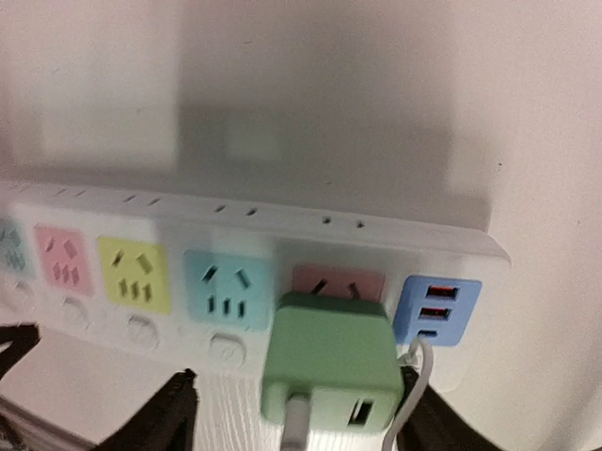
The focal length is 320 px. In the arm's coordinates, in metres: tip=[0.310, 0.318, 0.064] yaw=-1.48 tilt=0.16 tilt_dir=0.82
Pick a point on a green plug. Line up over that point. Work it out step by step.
Green plug: pixel (329, 352)
Spot straight below the gripper: (292, 390)
Offset right in the image ≈ 0.011 m
Offset up in the image ≈ 0.014 m
Image right, in the arm's axes = (cos(yaw), sin(yaw)) = (cos(-1.48), sin(-1.48)) = (0.091, -0.996)
Image up, in the arm's axes = (-sin(yaw), cos(yaw)) = (0.996, 0.091)
Move = offset right × image right + offset up × image up = 0.011 × (0.091, -0.996) + 0.014 × (0.996, 0.091) = (0.015, -0.010) m
New position = tip + move = (0.310, 0.318) + (0.015, -0.010) = (0.325, 0.308) m
Distance to move = √(0.015² + (-0.010)²) = 0.018 m
Lined up already (within 0.02 m)? 0.018 < 0.02, so yes
